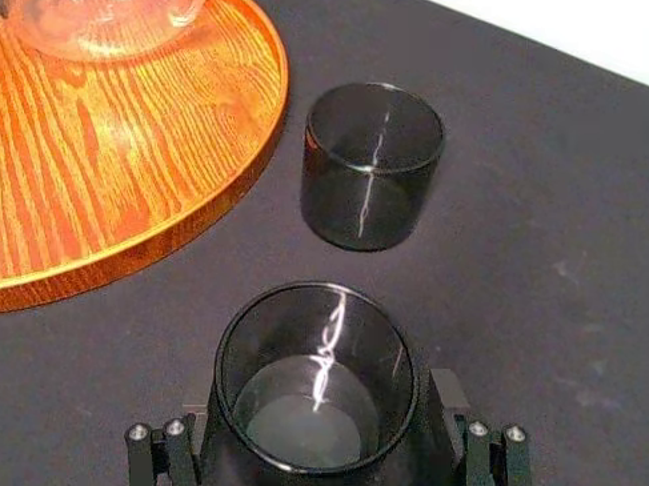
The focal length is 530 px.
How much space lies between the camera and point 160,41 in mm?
336

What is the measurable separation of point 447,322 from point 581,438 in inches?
2.77

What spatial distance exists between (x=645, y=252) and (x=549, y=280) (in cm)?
6.2

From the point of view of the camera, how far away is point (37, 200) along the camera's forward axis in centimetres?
26.8

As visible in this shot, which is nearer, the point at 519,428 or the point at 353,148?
the point at 519,428

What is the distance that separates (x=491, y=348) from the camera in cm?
24.1

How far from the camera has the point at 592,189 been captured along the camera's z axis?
0.310 meters

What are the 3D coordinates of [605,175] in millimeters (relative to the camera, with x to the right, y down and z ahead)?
(169, -41, 319)

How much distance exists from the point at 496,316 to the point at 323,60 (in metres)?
0.218

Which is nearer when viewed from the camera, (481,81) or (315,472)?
(315,472)

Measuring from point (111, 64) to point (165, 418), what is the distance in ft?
0.815

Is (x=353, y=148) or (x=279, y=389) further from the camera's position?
(x=353, y=148)

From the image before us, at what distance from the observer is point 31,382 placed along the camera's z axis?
213 millimetres

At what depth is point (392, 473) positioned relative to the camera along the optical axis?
0.203 meters

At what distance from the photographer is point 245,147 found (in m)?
0.303

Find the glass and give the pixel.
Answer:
(317,360)

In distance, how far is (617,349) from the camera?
0.807 feet

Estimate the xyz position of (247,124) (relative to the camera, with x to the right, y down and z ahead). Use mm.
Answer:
(-47, -72, 316)
